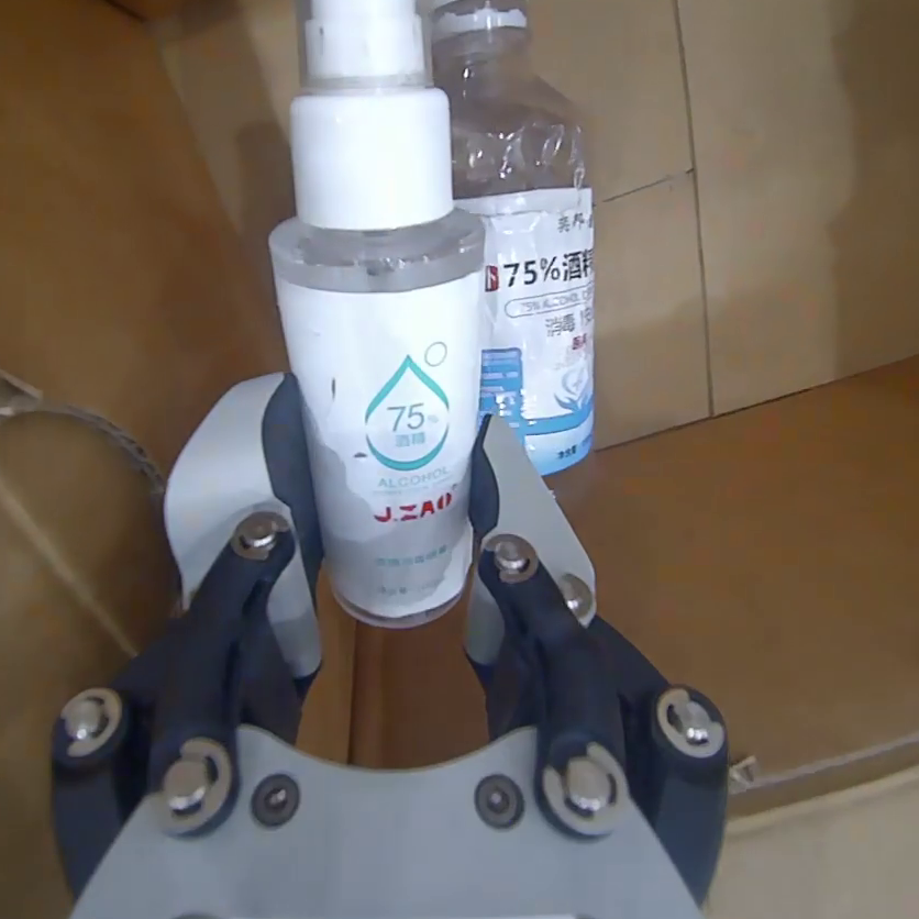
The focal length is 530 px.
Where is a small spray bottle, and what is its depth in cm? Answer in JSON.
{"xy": [375, 261], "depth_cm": 8.7}
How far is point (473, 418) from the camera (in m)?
0.11
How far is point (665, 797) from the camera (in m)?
0.06
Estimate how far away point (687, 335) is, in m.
0.23
